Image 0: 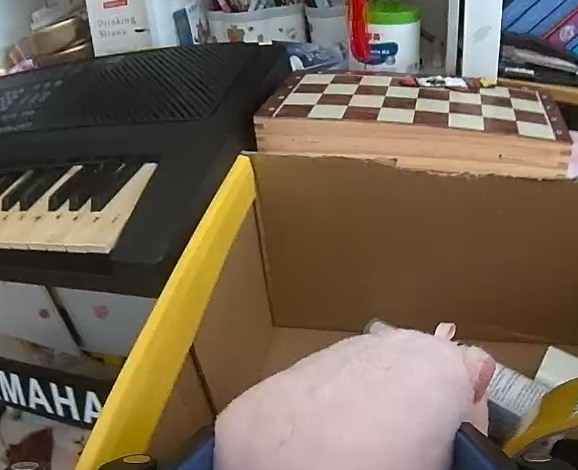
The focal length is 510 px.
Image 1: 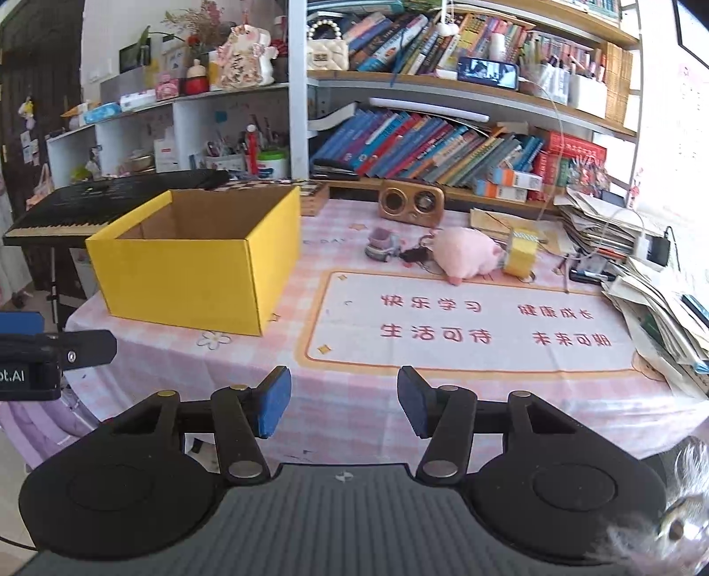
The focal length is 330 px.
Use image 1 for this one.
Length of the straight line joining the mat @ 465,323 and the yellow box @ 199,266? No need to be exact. About 32 cm
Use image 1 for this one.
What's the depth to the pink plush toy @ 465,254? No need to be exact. About 45 cm
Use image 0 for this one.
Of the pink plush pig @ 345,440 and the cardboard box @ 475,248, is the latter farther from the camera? Yes
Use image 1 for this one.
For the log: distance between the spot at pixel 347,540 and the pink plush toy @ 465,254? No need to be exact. About 46 cm
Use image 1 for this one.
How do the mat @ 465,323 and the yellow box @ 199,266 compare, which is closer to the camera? The yellow box
